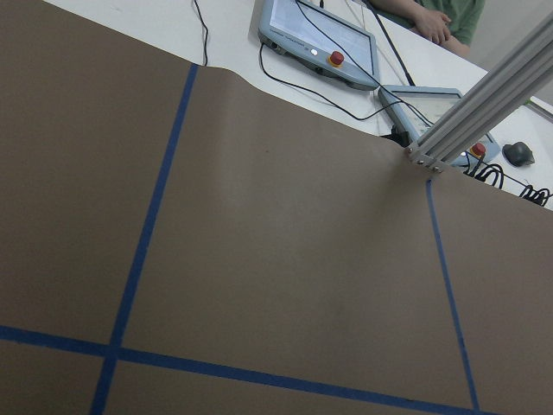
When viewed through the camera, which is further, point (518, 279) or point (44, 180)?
point (518, 279)

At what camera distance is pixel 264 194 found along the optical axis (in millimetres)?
493

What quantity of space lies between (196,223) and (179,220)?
0.019m

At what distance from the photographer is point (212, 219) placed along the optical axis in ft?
1.448

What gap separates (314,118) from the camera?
2.030 feet

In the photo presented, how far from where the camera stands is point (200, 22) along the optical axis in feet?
2.620

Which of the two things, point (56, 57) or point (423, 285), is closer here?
point (56, 57)

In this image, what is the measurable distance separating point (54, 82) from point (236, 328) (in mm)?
334

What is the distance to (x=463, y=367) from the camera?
48.9 centimetres

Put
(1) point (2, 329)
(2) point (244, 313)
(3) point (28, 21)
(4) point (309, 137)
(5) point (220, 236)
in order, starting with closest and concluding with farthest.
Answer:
(1) point (2, 329)
(2) point (244, 313)
(5) point (220, 236)
(3) point (28, 21)
(4) point (309, 137)

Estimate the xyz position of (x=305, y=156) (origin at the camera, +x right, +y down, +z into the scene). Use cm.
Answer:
(4.0, -7.4, 56.3)

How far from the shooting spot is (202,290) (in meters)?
0.394

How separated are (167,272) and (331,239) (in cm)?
21.0

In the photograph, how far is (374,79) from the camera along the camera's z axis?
3.017ft

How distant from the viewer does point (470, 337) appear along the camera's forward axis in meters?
0.521

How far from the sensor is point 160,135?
0.471m

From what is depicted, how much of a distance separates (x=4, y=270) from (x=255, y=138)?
0.321 m

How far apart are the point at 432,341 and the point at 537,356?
7.66 inches

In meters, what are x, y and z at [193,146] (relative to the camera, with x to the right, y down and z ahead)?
(-0.100, -0.076, 0.484)

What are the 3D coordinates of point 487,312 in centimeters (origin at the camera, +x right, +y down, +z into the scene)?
(29.6, 14.4, 56.3)

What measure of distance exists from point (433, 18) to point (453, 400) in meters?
1.384

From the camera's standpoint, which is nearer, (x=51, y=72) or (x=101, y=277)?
(x=101, y=277)

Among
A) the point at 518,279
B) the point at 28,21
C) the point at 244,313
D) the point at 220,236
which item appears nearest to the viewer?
the point at 244,313
